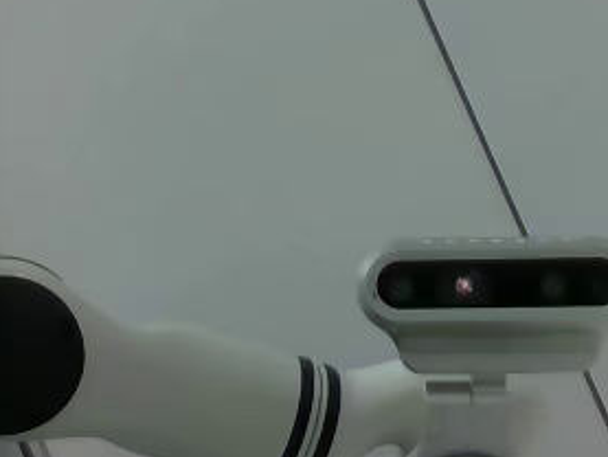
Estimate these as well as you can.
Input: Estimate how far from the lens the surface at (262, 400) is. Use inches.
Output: 21.8
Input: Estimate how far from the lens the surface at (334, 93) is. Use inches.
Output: 34.3
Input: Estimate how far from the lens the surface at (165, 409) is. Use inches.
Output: 20.9
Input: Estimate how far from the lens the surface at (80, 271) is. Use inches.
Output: 36.0
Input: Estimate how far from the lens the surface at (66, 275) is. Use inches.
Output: 36.1
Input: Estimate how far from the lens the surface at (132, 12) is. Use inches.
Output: 35.2
